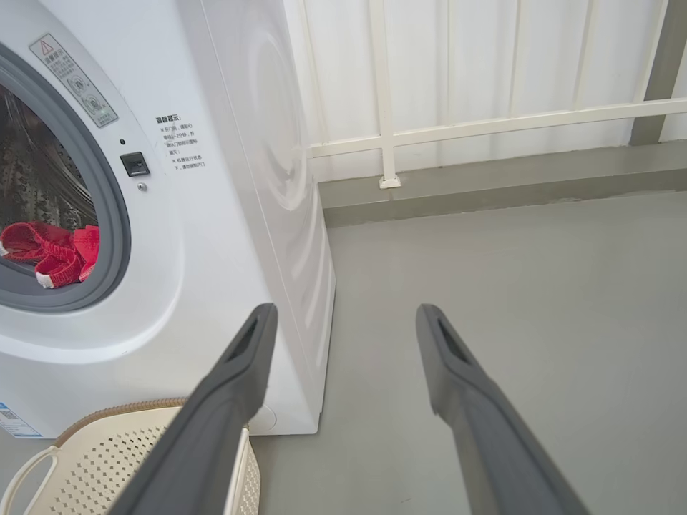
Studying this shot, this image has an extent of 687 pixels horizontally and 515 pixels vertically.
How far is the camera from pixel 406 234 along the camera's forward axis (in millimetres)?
1038

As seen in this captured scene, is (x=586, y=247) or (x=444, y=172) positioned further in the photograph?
(x=444, y=172)

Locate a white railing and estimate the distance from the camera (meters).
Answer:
(383, 94), 0.970 meters

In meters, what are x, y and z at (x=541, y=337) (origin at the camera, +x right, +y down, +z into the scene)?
(0.364, 0.149, 0.651)

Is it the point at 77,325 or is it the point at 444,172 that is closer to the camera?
the point at 77,325

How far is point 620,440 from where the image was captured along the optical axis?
1.576 feet

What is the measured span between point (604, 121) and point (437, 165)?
0.54 metres

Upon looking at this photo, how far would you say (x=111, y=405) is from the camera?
0.53 m

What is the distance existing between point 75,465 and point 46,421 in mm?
151

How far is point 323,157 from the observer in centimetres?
114.4

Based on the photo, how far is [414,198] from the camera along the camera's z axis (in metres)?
1.07

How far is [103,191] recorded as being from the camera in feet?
1.14

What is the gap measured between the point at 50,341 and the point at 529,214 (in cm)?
111.6

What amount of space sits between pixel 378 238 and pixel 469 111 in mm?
489

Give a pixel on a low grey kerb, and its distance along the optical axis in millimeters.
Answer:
[521,176], 1079 millimeters

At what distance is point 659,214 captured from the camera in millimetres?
900

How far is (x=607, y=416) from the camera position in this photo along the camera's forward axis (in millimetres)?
512

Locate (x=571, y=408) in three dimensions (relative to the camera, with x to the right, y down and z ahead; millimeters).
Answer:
(345, 228, 532)

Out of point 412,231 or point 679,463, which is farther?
point 412,231
